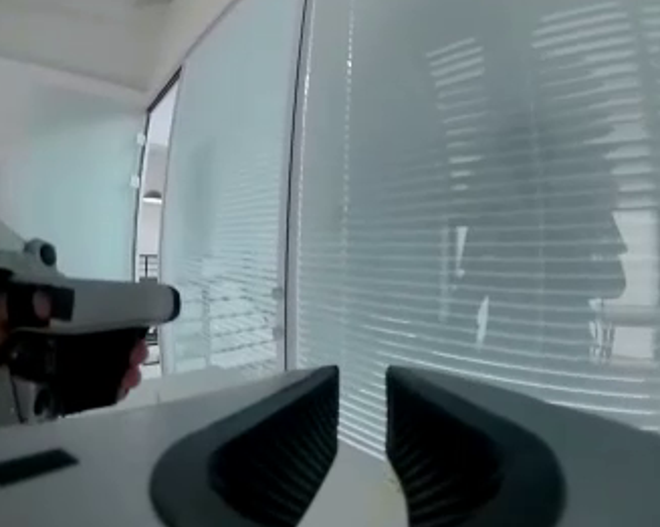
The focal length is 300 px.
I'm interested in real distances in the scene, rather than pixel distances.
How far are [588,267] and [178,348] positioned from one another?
1575 mm

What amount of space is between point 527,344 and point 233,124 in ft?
3.604

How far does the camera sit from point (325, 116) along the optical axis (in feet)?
2.282

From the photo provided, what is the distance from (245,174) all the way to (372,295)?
1.974ft

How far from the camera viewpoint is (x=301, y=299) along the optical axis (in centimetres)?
75.7

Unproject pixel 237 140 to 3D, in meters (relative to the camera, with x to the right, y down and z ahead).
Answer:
(-0.330, -0.414, 0.997)

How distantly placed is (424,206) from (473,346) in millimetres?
254

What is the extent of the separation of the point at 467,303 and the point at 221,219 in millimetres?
881

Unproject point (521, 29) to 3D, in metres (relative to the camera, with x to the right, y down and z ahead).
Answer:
(0.309, -0.387, 0.352)

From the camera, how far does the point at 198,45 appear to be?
4.635 ft

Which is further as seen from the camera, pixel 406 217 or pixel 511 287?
pixel 406 217

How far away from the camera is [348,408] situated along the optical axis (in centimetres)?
66.1

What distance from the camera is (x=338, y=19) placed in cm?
66.3

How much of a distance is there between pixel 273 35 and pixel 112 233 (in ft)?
6.606

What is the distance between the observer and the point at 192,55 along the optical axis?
146.1 cm

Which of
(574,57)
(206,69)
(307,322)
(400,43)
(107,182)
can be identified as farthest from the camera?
(107,182)

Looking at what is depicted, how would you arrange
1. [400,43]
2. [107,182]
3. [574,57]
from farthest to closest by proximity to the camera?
1. [107,182]
2. [400,43]
3. [574,57]

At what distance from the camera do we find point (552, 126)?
346 millimetres

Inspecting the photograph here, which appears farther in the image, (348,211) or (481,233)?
(348,211)

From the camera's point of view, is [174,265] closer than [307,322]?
No

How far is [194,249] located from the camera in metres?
1.237

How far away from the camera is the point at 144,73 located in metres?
2.130

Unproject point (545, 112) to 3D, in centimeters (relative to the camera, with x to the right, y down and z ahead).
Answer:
(32.0, -22.3, 34.9)
